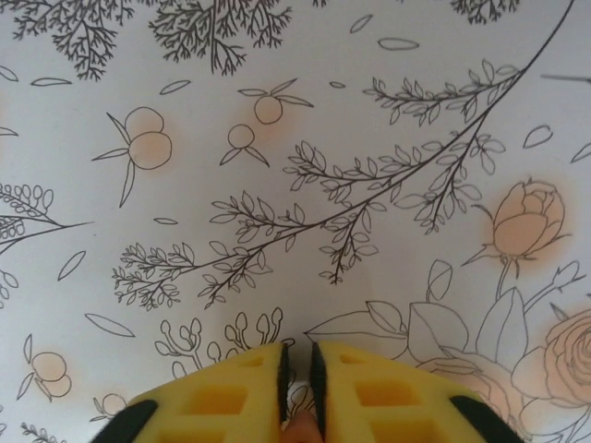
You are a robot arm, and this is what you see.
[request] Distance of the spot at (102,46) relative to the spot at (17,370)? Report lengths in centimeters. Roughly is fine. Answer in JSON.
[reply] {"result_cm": 9}
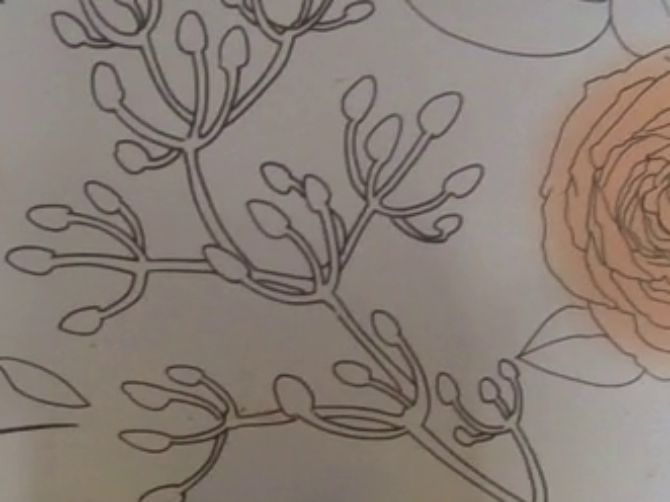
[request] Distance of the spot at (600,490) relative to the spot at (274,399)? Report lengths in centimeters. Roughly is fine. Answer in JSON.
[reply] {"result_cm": 4}
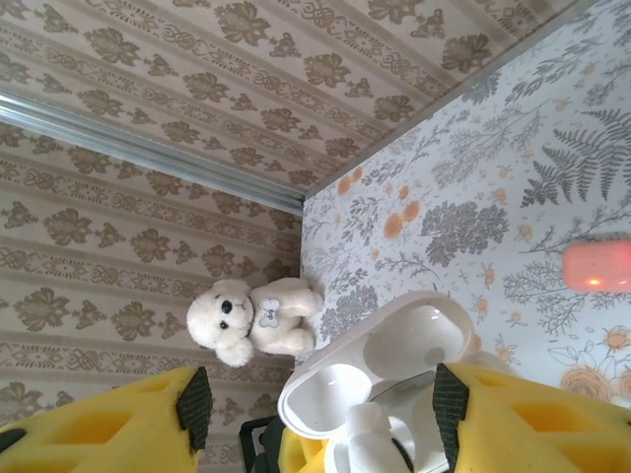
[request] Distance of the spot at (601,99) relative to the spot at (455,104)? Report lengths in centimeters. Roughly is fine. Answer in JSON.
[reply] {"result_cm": 19}
